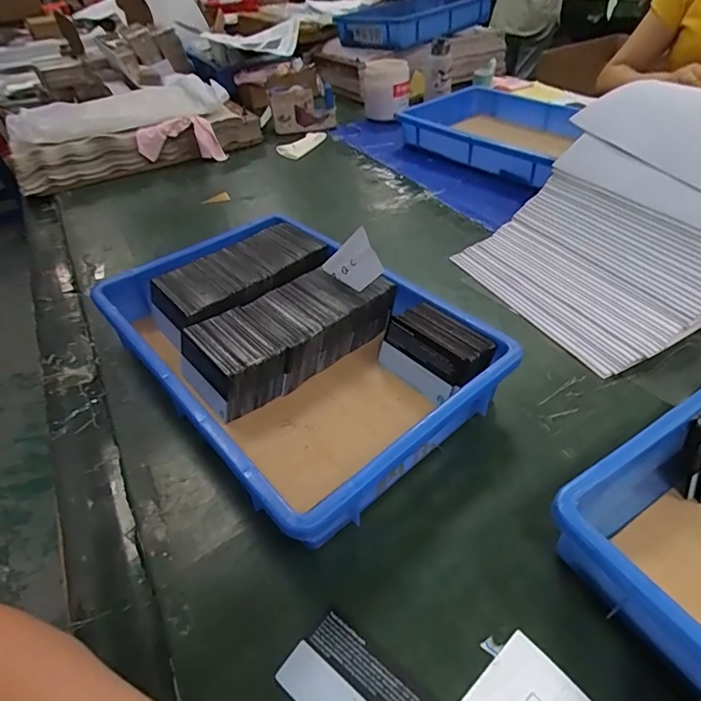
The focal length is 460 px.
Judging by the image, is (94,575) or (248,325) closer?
(94,575)

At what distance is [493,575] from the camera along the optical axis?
0.31 m

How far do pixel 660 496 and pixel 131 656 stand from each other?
1.273 ft

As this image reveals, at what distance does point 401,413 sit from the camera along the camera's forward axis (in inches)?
15.82

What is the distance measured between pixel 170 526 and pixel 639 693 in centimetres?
31.4

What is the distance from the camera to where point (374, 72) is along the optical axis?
0.98 m

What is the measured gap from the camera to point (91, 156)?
2.589 feet

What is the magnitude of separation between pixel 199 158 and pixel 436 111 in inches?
18.82

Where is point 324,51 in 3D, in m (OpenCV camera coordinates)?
(-0.069, -0.799, 1.245)

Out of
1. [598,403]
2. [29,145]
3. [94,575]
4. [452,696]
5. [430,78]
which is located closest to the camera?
[452,696]

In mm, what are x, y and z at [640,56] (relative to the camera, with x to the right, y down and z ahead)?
(652, -662, 1046)

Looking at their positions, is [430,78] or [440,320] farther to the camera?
[430,78]

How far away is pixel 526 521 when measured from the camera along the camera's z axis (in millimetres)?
337

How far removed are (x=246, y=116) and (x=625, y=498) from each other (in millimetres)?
901

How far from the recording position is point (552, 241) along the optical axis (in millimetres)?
556

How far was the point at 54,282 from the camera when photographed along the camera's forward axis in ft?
1.97

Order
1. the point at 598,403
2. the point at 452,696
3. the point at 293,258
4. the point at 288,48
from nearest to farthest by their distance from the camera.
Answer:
the point at 452,696, the point at 598,403, the point at 293,258, the point at 288,48

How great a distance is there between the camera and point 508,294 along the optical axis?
53.7 centimetres

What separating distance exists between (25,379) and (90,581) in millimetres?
1489

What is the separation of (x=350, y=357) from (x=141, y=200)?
0.50 meters

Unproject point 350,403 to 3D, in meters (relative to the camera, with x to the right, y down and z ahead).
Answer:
(0.000, 0.047, 0.409)

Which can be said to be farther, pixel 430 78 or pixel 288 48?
pixel 288 48

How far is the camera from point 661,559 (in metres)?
0.31
